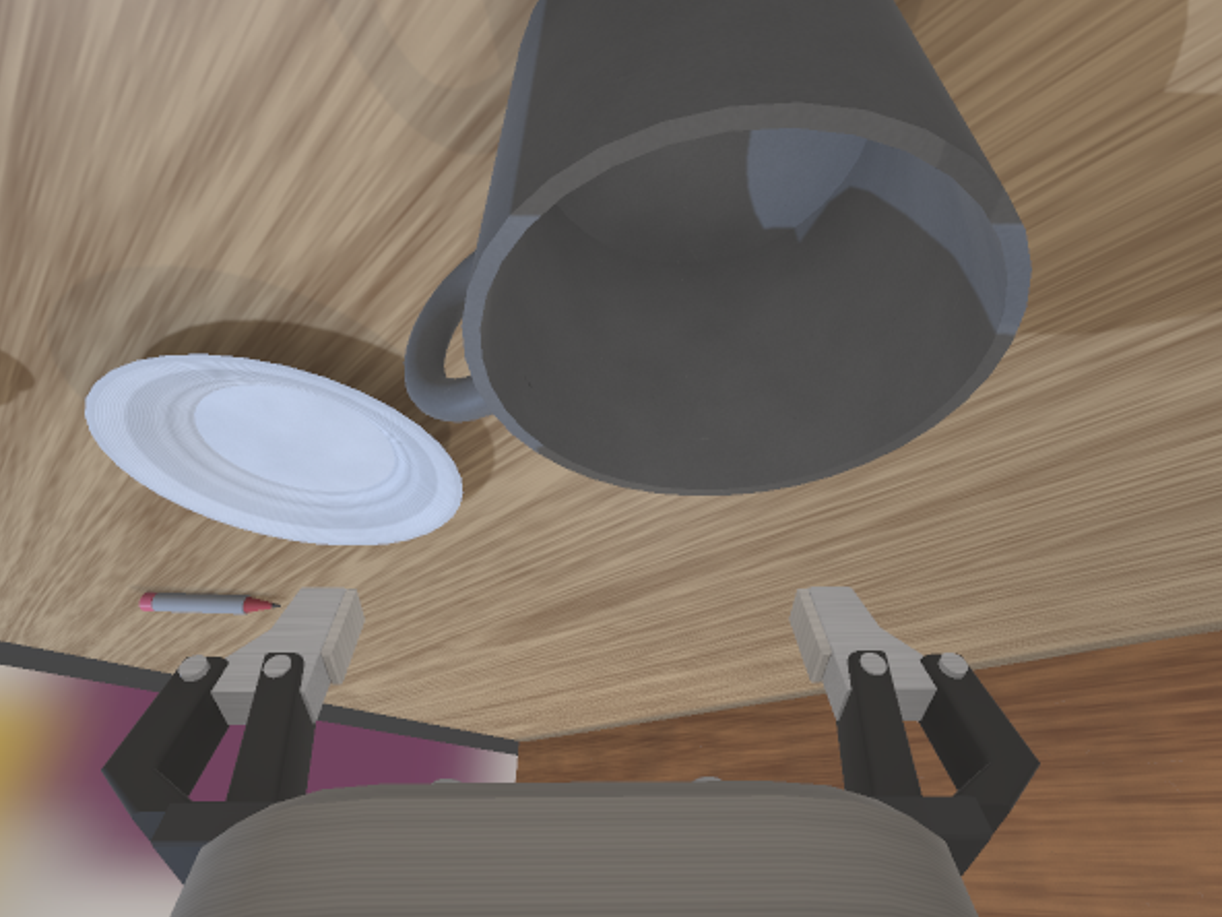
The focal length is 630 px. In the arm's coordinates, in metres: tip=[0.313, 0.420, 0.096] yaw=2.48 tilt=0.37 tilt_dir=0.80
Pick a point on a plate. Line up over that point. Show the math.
Plate: pixel (273, 449)
Going straight down, the gripper lands at: (593, 275)
Error right in the picture ≈ -0.140 m
Error up in the picture ≈ -0.103 m
Picture right, in the arm's axes = (cos(yaw), sin(yaw)) = (cos(2.48), sin(2.48)) = (-0.789, 0.614)
Picture up, in the arm's axes = (-sin(yaw), cos(yaw)) = (-0.614, -0.789)
Move = error right · picture right + error up · picture up = -0.140 · (-0.789, 0.614) + (-0.103) · (-0.614, -0.789) = (0.174, -0.005) m
Goal = tip + move = (0.313, 0.420) + (0.174, -0.005) = (0.487, 0.415) m
Length of the move = √(0.174² + (-0.005)²) = 0.174 m
Lined up before the move (within 0.02 m)? 0.174 ≥ 0.02, so no
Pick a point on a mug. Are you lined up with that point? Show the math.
Mug: pixel (725, 242)
Going straight down, the gripper lands at: (593, 275)
Error right in the picture ≈ 0.038 m
Error up in the picture ≈ 0.017 m
Picture right, in the arm's axes = (cos(yaw), sin(yaw)) = (cos(2.48), sin(2.48)) = (-0.789, 0.614)
Picture up, in the arm's axes = (-sin(yaw), cos(yaw)) = (-0.614, -0.789)
Move = error right · picture right + error up · picture up = 0.038 · (-0.789, 0.614) + 0.017 · (-0.614, -0.789) = (-0.040, 0.010) m
Goal = tip + move = (0.313, 0.420) + (-0.040, 0.010) = (0.273, 0.430) m
Length of the move = √((-0.040)² + 0.010²) = 0.041 m
Lined up (within 0.02 m)? 0.041 ≥ 0.02, so no
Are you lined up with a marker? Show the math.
Marker: pixel (203, 604)
Going straight down, the gripper lands at: (593, 275)
Error right in the picture ≈ -0.263 m
Error up in the picture ≈ -0.297 m
Picture right, in the arm's axes = (cos(yaw), sin(yaw)) = (cos(2.48), sin(2.48)) = (-0.789, 0.614)
Picture up, in the arm's axes = (-sin(yaw), cos(yaw)) = (-0.614, -0.789)
Move = error right · picture right + error up · picture up = -0.263 · (-0.789, 0.614) + (-0.297) · (-0.614, -0.789) = (0.390, 0.073) m
Goal = tip + move = (0.313, 0.420) + (0.390, 0.073) = (0.703, 0.493) m
Length of the move = √(0.390² + 0.073²) = 0.397 m
Lined up (within 0.02 m)? 0.397 ≥ 0.02, so no
